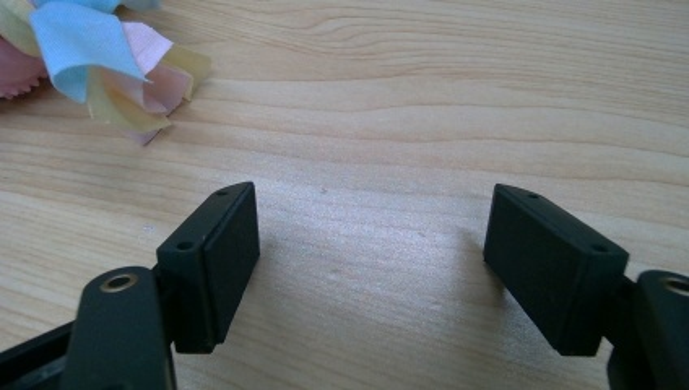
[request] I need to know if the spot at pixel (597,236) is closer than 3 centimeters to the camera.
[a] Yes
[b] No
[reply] [b]
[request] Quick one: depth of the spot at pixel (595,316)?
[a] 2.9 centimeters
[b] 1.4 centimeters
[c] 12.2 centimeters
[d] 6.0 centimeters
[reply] [d]
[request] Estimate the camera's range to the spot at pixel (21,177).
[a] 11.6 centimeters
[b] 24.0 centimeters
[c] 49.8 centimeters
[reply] [a]
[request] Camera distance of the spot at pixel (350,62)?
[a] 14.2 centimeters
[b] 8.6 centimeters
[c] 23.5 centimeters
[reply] [a]
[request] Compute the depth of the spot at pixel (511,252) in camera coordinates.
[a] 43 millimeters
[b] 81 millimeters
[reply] [b]
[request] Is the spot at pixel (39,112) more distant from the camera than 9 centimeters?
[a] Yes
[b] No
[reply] [a]
